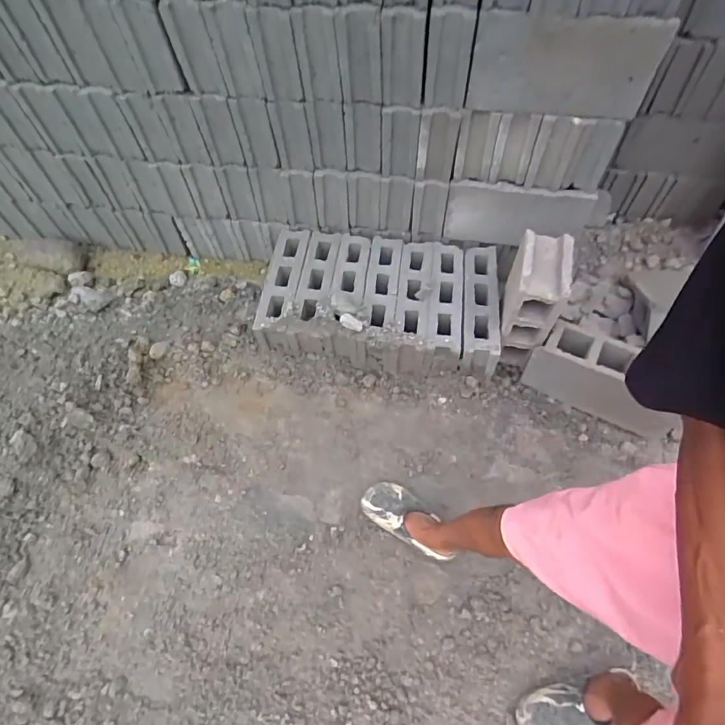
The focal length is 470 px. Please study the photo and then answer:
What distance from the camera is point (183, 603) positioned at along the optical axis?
1.149 m

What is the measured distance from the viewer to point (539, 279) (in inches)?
45.24

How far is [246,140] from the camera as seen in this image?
1.305 m

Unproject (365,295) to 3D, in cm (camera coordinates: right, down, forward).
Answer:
(0.9, -19.8, 139.0)

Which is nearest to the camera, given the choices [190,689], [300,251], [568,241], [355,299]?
[190,689]

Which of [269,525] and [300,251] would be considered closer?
[269,525]

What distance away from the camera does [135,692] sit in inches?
42.11

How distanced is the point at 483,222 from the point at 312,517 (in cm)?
99.8

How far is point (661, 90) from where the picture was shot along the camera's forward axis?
142.6cm

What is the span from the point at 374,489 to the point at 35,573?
2.860 ft

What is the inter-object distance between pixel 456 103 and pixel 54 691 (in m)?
1.688

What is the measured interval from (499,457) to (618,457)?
1.153 feet

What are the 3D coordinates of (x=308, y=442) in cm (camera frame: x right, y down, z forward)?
(-15.6, 23.3, 139.0)

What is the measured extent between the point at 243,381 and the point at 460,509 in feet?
2.469

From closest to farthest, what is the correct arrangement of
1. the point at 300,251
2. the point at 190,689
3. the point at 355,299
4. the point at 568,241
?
the point at 190,689
the point at 568,241
the point at 355,299
the point at 300,251

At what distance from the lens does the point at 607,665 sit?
105.9 centimetres

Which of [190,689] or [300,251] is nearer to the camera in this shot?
[190,689]

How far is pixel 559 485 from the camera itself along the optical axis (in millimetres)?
1295

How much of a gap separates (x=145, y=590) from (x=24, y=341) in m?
0.933

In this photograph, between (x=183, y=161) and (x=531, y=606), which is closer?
(x=531, y=606)

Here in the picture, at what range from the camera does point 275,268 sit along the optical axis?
1459 mm

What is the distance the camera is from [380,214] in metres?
1.482

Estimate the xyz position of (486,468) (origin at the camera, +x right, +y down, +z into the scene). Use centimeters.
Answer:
(35.2, 29.9, 132.1)
